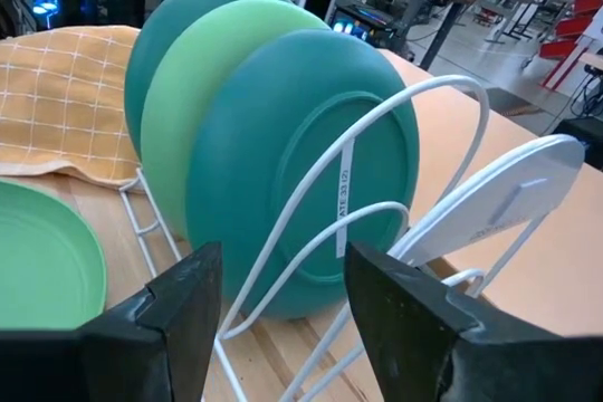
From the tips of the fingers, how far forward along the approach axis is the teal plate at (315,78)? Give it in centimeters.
13.8 cm.
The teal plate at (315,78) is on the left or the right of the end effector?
Right.
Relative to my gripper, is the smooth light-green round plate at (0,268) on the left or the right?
Left.
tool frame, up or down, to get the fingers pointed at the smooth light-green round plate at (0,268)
Down.
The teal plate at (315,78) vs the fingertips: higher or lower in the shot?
Higher.
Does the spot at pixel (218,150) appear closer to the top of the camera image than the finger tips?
Yes.
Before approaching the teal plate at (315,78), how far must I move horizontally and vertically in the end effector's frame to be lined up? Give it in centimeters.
2.9 cm to the right, 4.7 cm up.
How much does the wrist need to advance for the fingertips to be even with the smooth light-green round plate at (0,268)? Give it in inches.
6.7 in.
